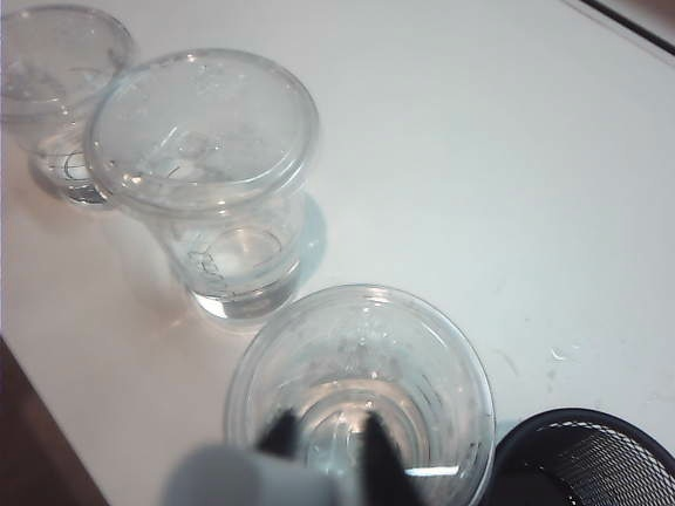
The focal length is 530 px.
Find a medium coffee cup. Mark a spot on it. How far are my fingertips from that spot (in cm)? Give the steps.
Where the fingertips would meet: at (331, 430), depth ≈ 9.6 cm
Medium coffee cup: at (361, 389), depth ≈ 19.5 cm
Ahead = object depth - fingertip depth = 19.5 - 9.6 = 9.9 cm
Right of the fingertips ≈ 0.2 cm
Down from the fingertips ≈ 2.4 cm
Total distance = √(ahead² + right² + down²) = √(9.9² + 0.2² + 2.4²) = 10.2 cm
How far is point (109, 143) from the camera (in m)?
0.219
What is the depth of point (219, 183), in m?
0.210
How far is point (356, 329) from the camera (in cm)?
20.6
